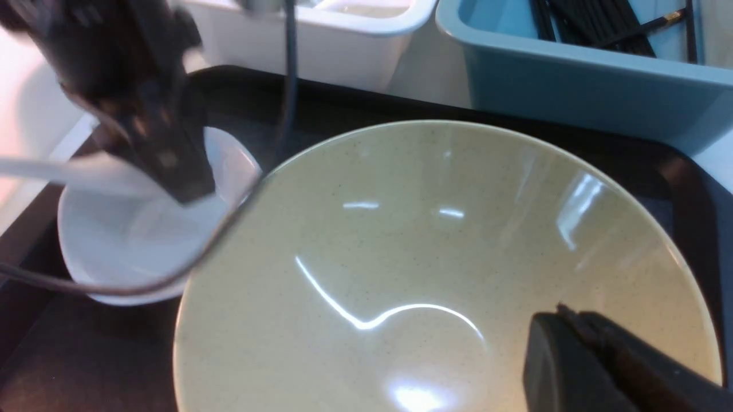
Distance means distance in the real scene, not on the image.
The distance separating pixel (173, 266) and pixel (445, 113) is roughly 22 cm.
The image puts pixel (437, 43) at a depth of 45 cm.
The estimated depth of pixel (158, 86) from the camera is 23 cm.
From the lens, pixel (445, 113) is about 39 cm away.
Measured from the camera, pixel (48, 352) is 31 cm away.
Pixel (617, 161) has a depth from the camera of 37 cm.
